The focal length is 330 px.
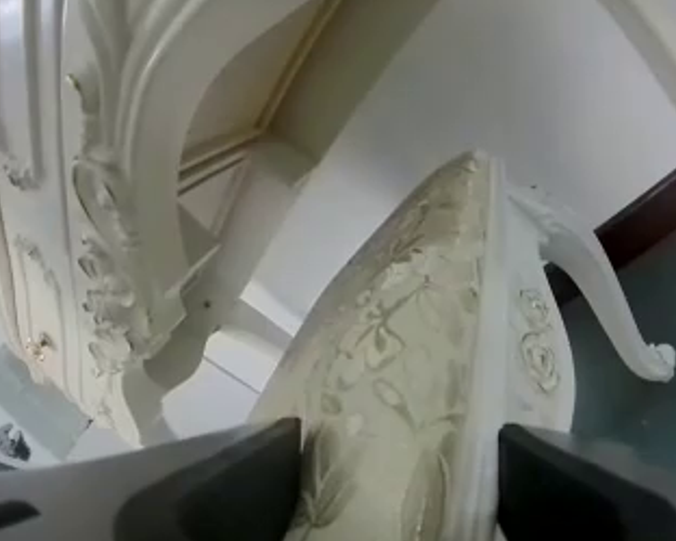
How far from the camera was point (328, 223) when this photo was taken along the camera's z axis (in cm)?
65.6

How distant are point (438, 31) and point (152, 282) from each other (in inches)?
18.03

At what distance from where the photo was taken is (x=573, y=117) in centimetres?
39.1

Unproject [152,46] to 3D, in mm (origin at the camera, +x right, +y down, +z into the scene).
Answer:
(-66, -75, 94)

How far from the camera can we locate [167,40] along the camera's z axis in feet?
0.30

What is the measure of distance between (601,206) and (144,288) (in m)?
0.67

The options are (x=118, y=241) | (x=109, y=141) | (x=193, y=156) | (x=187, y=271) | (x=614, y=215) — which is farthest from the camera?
(x=614, y=215)

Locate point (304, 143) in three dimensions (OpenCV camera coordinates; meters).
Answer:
(-0.052, -0.182, 0.457)

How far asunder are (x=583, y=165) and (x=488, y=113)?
19.2 centimetres

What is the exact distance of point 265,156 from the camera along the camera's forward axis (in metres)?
0.43

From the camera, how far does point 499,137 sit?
45.1cm

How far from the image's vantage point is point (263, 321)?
0.81 m

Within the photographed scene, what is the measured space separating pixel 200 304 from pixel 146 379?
34.9cm

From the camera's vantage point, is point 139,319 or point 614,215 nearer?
point 139,319

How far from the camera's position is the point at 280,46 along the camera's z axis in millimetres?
317

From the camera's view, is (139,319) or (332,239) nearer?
(139,319)

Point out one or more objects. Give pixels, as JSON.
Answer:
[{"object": "seat", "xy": [391, 440]}]

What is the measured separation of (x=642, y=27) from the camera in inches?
9.48
